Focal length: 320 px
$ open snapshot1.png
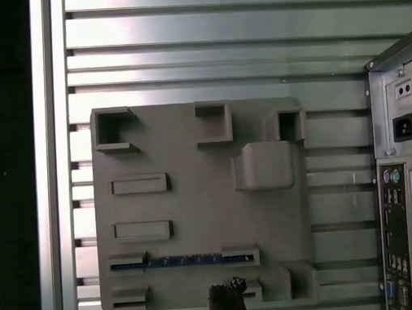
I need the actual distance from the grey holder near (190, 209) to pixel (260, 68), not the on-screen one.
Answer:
165mm
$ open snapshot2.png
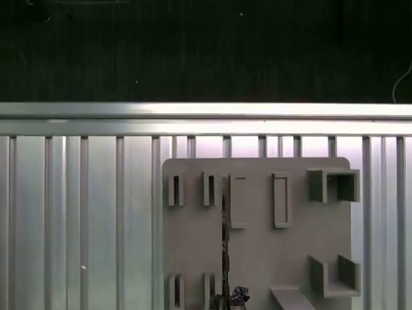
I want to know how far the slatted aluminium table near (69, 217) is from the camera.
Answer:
351mm
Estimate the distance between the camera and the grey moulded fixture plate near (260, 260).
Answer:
347mm
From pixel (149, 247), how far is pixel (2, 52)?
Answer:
1158mm
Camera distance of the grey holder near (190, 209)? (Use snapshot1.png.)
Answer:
324mm
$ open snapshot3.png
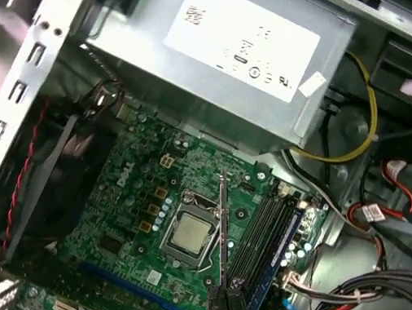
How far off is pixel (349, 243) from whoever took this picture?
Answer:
339mm
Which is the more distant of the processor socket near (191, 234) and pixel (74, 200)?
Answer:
the processor socket near (191, 234)
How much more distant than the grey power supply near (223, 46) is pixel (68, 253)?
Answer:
130mm
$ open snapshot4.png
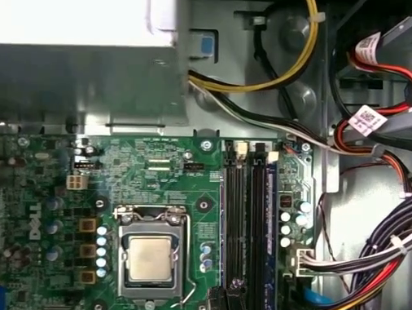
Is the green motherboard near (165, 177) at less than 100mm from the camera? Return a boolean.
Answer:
false
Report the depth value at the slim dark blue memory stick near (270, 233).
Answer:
217mm
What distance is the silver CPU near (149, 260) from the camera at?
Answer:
224mm
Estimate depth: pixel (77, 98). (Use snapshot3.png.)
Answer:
244mm
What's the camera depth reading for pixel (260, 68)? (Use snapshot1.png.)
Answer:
347mm
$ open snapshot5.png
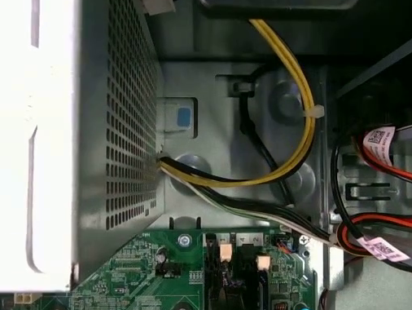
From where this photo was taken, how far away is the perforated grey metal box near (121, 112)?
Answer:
93mm
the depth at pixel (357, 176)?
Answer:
207mm
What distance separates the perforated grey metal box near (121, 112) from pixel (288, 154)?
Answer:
143mm
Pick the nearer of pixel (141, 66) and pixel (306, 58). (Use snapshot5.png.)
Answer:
pixel (141, 66)
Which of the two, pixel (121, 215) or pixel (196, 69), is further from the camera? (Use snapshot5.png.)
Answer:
pixel (196, 69)
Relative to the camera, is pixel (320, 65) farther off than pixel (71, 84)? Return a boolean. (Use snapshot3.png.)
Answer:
false
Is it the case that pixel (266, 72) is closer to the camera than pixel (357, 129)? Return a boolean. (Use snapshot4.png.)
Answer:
false
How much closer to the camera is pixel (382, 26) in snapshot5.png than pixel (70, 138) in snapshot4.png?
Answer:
75mm
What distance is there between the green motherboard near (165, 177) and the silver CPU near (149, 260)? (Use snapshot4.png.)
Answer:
59mm
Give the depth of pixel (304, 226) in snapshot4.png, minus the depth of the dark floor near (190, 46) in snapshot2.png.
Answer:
-964mm
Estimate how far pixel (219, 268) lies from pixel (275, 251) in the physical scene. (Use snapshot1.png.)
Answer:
60mm
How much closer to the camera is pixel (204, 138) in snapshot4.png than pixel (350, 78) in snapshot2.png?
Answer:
978mm
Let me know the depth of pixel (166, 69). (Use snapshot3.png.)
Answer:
185mm
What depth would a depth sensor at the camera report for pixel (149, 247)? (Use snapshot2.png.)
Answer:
351mm
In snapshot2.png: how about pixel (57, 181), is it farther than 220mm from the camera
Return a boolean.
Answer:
true
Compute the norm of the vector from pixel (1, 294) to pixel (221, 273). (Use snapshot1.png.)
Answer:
1113mm
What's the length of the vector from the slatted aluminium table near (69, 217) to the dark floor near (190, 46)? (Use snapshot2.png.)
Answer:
965mm
